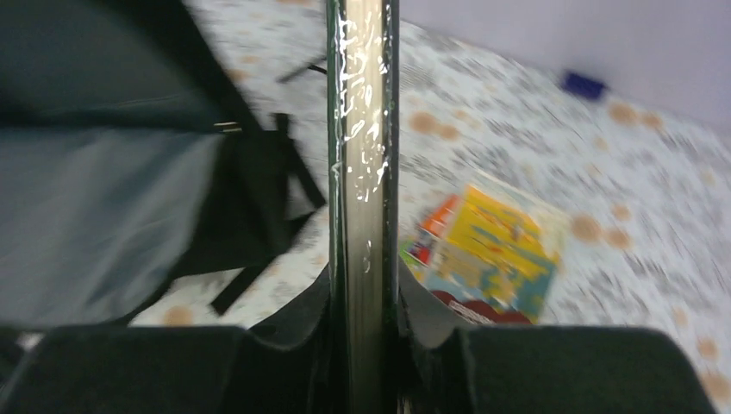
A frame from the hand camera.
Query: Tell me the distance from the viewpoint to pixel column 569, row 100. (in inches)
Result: 22.0
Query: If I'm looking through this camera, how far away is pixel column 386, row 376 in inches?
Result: 3.2
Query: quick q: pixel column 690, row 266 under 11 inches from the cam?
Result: nope
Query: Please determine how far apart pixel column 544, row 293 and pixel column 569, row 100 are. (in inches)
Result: 12.6
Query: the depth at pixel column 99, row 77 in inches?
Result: 12.0
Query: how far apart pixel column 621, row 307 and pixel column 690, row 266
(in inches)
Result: 4.2
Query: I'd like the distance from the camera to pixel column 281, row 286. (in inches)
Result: 18.4
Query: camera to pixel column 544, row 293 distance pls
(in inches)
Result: 15.9
